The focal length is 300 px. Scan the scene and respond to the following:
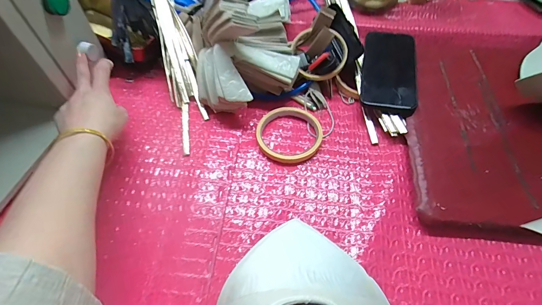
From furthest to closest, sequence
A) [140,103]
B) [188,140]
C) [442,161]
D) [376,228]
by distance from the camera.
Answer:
[140,103], [188,140], [442,161], [376,228]

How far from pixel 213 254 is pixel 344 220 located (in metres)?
0.15

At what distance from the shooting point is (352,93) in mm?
466

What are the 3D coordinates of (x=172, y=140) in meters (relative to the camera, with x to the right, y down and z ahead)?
(-0.138, -0.016, 0.422)

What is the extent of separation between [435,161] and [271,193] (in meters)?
0.21

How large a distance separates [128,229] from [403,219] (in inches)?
12.41

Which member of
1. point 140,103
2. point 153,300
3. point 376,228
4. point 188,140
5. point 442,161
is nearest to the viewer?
point 153,300

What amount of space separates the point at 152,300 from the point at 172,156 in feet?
0.58

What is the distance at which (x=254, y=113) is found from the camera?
0.45 metres

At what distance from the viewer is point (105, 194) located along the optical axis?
370mm

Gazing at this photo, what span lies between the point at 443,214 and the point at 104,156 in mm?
360

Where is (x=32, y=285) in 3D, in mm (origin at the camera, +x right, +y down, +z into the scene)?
(-124, 69, 157)

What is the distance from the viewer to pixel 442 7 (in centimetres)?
54.5

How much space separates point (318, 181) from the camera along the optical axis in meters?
0.38

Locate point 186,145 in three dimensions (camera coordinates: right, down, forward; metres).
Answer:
(-0.115, -0.009, 0.415)

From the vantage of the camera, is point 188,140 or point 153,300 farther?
point 188,140

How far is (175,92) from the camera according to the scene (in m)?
0.46

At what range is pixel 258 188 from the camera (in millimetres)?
375

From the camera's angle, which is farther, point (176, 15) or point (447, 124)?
point (176, 15)

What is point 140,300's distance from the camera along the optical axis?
30.0 centimetres

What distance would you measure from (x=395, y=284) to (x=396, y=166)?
0.481 ft

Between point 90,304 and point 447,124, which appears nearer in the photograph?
point 90,304

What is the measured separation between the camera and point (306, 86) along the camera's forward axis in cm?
46.8
